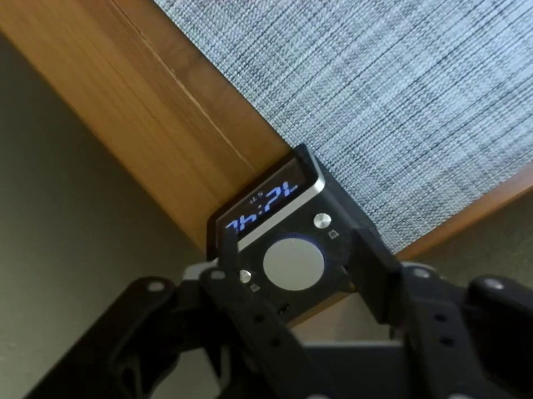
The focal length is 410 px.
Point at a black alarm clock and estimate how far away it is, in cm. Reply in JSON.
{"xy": [293, 214], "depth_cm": 25.4}
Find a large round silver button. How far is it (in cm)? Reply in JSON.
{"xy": [293, 261], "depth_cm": 26.0}
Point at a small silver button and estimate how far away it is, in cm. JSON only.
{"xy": [321, 220], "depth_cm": 25.1}
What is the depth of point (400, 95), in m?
0.280
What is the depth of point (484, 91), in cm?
27.1
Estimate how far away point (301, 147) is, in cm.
28.8
